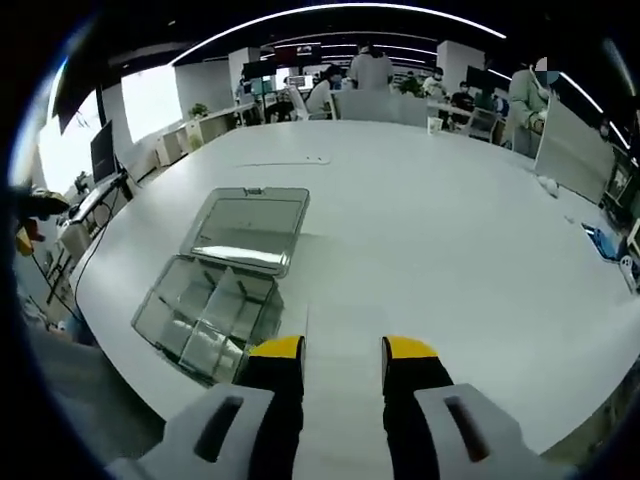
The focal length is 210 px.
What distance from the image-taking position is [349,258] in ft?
0.889

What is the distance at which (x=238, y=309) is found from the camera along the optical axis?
213 mm

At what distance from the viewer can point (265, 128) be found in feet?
3.097

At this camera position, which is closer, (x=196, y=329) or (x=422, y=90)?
(x=196, y=329)

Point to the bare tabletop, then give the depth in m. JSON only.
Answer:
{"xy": [450, 250], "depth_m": 0.273}

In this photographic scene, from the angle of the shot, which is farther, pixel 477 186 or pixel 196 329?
pixel 477 186

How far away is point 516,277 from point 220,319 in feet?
1.270

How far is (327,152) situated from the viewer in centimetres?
57.1

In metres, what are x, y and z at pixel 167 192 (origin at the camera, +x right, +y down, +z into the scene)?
(-0.519, -0.157, 0.483)

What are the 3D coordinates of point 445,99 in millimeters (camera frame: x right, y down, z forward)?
(1939, -2553, 2719)

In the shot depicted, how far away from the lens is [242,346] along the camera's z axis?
7.18 inches

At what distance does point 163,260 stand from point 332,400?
34.0 cm

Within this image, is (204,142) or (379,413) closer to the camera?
(379,413)

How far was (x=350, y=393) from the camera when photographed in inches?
5.95

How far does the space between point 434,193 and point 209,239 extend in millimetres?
407

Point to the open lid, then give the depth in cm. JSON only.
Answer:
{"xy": [250, 228], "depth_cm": 24.0}

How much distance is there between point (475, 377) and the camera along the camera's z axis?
0.143m

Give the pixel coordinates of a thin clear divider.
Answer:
(222, 296)

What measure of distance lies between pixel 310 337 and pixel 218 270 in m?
0.122

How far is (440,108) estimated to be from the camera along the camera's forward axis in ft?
6.875
